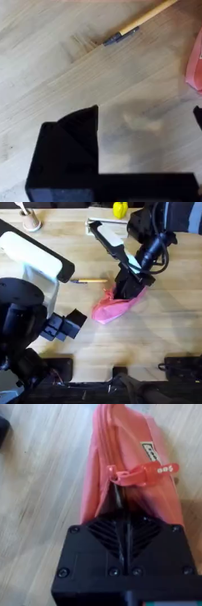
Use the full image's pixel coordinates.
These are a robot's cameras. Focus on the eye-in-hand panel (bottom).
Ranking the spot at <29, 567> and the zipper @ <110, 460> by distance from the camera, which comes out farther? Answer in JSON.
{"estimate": "spot at <29, 567>"}

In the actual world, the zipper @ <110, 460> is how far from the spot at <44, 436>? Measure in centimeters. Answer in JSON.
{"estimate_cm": 14.6}

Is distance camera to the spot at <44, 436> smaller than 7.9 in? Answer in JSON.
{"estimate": false}

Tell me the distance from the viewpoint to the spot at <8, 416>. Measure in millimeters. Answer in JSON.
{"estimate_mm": 310}

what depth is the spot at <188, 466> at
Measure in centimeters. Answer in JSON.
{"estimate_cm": 22.4}

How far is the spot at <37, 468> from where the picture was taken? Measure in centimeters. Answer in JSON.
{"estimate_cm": 29.8}

